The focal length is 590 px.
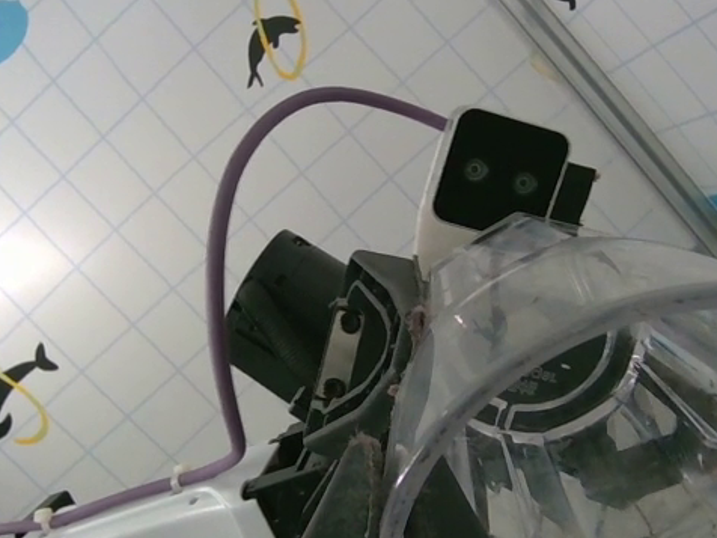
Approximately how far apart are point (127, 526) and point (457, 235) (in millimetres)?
244

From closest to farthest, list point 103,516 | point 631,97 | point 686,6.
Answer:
point 103,516, point 686,6, point 631,97

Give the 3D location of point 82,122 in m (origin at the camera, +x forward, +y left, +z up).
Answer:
(0.703, 0.328, 0.174)

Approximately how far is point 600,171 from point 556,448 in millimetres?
631

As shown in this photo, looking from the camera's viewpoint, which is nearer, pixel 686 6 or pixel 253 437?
pixel 686 6

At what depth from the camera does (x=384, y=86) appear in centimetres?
69.8

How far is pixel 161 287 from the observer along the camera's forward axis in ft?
2.373

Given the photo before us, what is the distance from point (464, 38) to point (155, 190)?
41.1 centimetres

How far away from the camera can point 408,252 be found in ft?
2.355

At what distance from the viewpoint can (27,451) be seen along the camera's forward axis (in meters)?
0.746

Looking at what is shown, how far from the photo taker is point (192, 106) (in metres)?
0.701

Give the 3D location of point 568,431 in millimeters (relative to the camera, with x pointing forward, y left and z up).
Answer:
(151, -54, -42)

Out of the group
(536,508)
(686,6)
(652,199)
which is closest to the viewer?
(536,508)

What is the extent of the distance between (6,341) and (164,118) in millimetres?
334

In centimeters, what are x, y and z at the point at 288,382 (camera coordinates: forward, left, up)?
(28.7, 3.4, -5.4)

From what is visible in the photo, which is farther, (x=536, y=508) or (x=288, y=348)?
(x=288, y=348)

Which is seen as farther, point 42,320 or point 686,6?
point 42,320

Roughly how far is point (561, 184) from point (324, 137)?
524 mm

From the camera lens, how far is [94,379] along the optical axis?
0.735 meters

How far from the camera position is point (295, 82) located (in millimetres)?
698

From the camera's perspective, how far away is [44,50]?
694 millimetres

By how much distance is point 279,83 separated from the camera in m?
0.698

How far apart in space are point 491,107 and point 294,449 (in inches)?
20.48
